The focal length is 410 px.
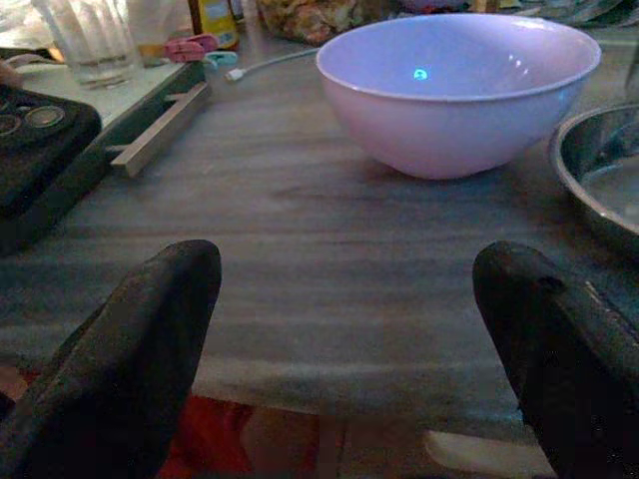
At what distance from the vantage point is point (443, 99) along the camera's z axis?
154mm

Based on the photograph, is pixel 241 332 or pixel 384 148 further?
pixel 384 148

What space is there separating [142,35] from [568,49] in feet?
1.174

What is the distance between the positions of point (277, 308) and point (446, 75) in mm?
189

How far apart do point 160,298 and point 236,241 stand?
12.1 centimetres

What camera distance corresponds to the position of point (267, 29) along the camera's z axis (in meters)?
0.479

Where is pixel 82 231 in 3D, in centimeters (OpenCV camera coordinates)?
(-12.3, -0.5, 20.7)

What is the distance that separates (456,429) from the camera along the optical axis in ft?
0.405

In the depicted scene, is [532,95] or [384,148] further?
[384,148]

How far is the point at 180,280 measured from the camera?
2.96 inches

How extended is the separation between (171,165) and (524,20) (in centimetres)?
22.1

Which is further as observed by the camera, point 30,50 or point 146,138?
point 30,50

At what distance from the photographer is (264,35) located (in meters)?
0.467

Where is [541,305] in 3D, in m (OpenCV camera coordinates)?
(0.039, 0.011, 0.071)

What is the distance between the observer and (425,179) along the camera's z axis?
212mm

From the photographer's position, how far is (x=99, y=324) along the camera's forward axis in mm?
63

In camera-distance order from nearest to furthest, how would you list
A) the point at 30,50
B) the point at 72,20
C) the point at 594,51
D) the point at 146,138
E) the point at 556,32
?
the point at 594,51 → the point at 556,32 → the point at 146,138 → the point at 72,20 → the point at 30,50

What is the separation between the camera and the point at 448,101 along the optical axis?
0.154 m

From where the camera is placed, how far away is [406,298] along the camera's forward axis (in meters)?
0.152

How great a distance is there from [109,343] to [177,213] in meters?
0.161

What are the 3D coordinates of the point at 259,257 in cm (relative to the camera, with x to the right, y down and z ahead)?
(-2.7, 0.7, 17.8)

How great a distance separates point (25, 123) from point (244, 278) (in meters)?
0.114

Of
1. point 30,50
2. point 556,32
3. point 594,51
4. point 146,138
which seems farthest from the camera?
point 30,50
